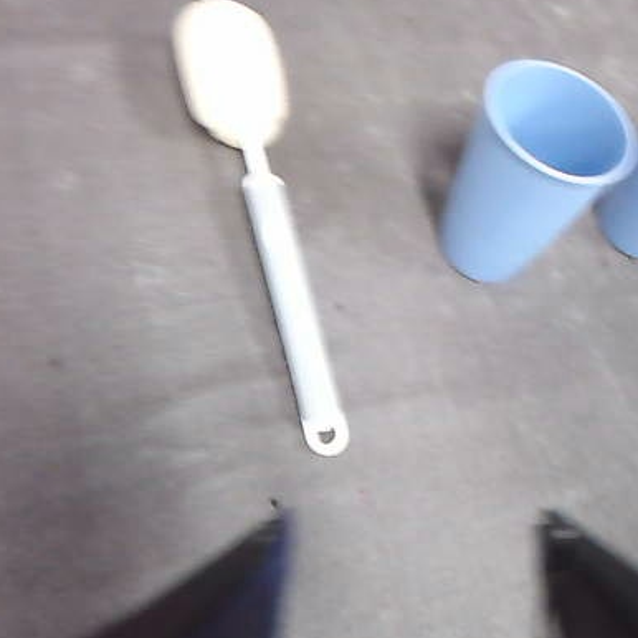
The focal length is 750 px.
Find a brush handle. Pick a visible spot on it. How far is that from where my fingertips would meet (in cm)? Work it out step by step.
Where the fingertips would meet: at (415, 538), depth ≈ 13.3 cm
Brush handle: at (324, 425), depth ≈ 37.5 cm
Ahead = object depth - fingertip depth = 37.5 - 13.3 = 24.2 cm
Right of the fingertips ≈ -4.6 cm
Down from the fingertips ≈ -0.7 cm
Straight-line distance = √(ahead² + right² + down²) = √(24.2² + (-4.6)² + (-0.7)²) = 24.6 cm
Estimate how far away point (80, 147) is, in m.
0.412
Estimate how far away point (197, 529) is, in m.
0.335
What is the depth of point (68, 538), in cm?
31.7
